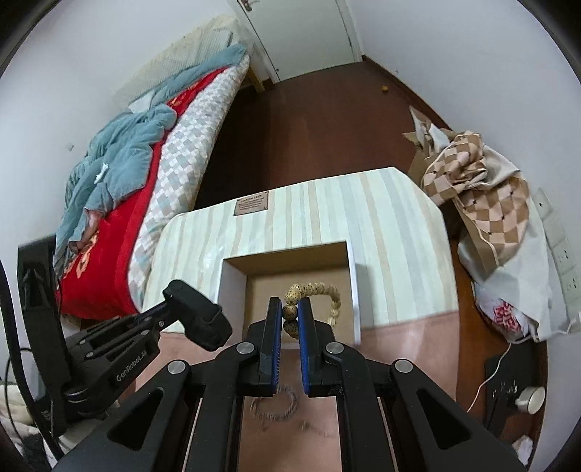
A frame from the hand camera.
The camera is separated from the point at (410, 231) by 30.1 cm.
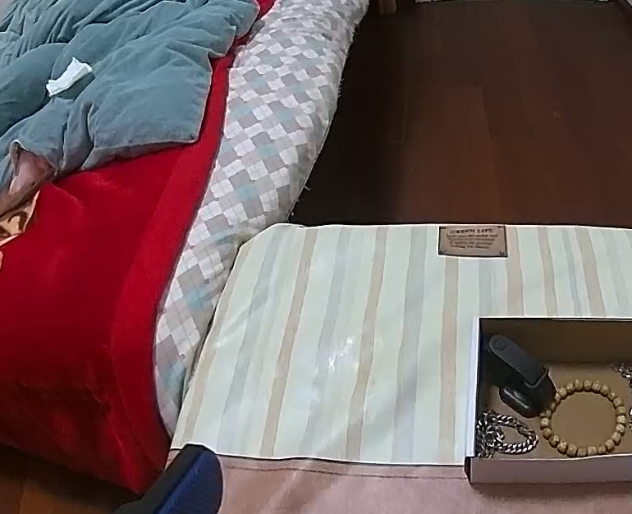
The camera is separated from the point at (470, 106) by 149.3 cm.
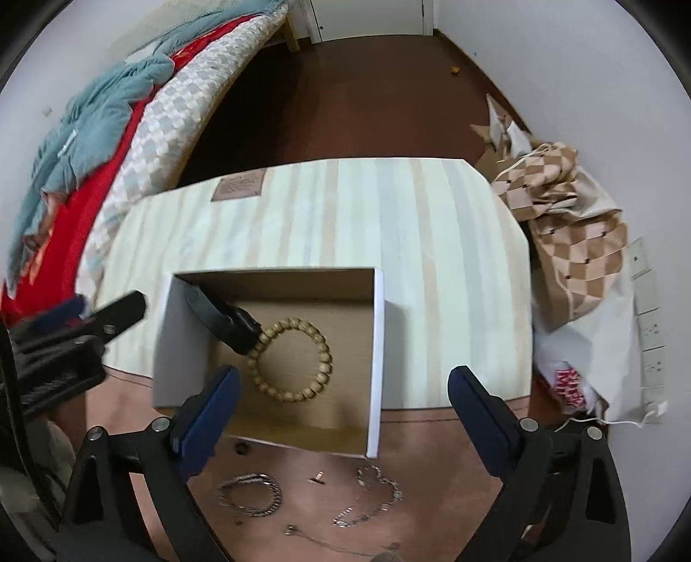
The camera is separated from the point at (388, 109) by 95.2 cm.
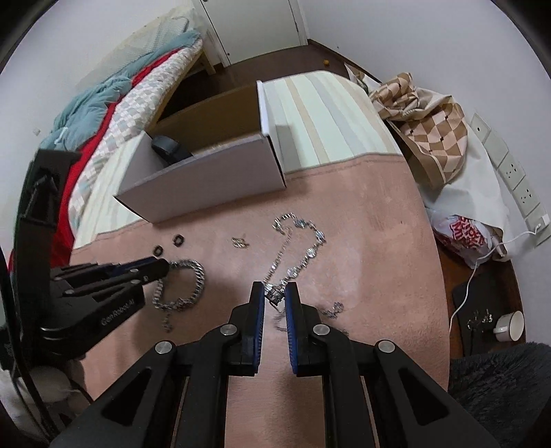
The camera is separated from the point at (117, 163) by 37.1 cm.
